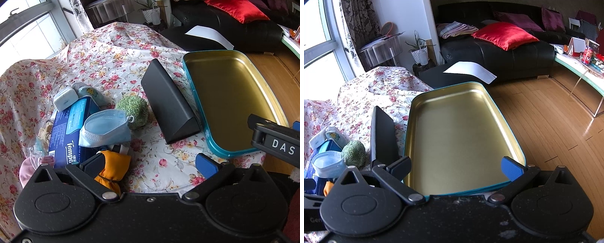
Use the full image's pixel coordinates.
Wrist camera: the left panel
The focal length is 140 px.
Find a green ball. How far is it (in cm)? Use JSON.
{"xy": [135, 110], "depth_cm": 21.8}
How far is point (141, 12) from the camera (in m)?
0.811
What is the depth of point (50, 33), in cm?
87.8
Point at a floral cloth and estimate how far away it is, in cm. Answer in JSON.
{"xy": [105, 56], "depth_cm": 42.9}
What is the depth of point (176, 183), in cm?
19.4
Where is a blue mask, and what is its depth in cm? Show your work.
Pixel: (105, 129)
Edges: (106, 145), (106, 109)
Apparent span = 145 − 109 = 36 px
True span ≈ 5.1 cm
Distance = focal length × true span ÷ apparent span = 140 × 5.1 ÷ 36 = 19.8 cm
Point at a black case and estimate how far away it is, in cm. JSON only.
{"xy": [169, 104], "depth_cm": 21.7}
